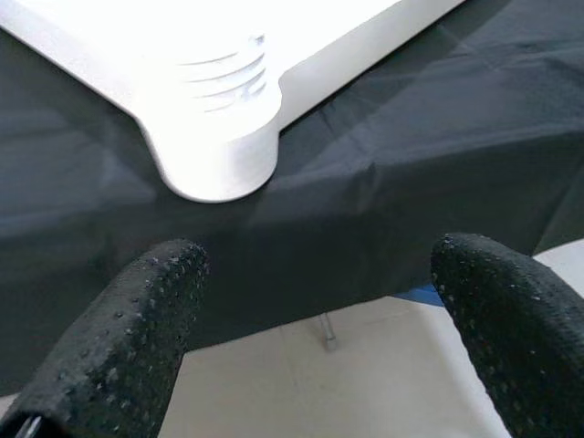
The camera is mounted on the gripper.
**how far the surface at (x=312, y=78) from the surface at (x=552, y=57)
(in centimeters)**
20.6

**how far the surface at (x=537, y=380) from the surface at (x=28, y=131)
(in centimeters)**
27.1

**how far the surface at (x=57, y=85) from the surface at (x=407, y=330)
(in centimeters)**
82.8

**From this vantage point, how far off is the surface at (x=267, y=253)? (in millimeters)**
224

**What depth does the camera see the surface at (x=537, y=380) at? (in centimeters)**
6.2

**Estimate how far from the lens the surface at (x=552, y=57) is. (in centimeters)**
29.9

